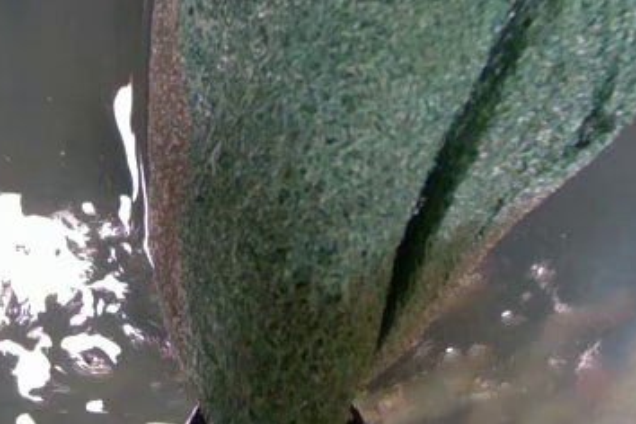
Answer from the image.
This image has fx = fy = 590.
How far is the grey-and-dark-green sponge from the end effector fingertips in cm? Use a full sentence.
The distance from the fingertips to the grey-and-dark-green sponge is 6.3 cm.
